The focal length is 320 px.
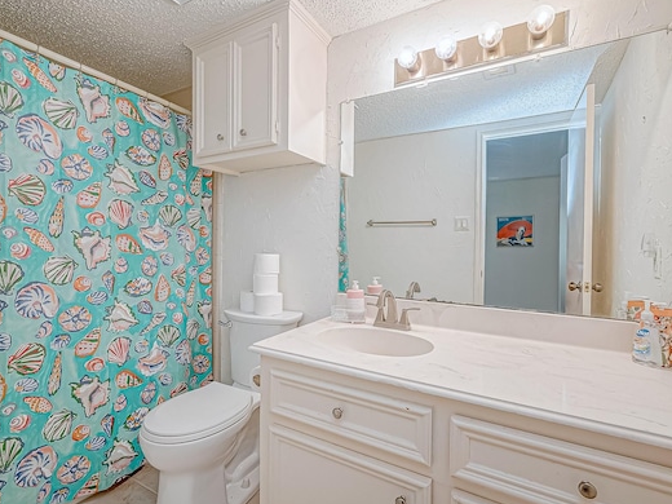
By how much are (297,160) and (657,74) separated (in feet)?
4.47

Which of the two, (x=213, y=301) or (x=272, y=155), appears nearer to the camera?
(x=272, y=155)

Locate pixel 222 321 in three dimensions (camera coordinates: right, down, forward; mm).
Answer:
(-736, 447, 2093)

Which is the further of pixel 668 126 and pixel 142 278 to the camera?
pixel 142 278

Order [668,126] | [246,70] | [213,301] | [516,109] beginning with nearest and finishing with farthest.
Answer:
[668,126]
[516,109]
[246,70]
[213,301]

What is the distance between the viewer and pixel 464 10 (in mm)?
1307

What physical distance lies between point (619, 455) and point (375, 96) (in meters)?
1.47

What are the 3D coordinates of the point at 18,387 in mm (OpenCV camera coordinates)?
(-1269, 538, 1292)

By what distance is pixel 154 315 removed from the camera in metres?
1.76

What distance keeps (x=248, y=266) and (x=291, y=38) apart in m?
1.21

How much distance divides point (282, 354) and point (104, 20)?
5.74 feet

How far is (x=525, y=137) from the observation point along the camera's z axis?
1233 millimetres

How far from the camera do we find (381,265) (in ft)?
4.97

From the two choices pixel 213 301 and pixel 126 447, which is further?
pixel 213 301

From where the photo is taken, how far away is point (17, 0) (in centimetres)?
136

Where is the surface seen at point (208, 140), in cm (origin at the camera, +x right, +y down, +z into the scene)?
(-64, -57, 160)

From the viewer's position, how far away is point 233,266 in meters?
2.01

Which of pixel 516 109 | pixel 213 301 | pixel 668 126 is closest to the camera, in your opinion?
pixel 668 126

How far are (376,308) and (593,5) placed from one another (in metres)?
1.38

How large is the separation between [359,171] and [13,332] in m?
1.58

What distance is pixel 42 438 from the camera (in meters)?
1.36

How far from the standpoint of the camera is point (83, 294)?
148cm

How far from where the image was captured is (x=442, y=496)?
81 centimetres
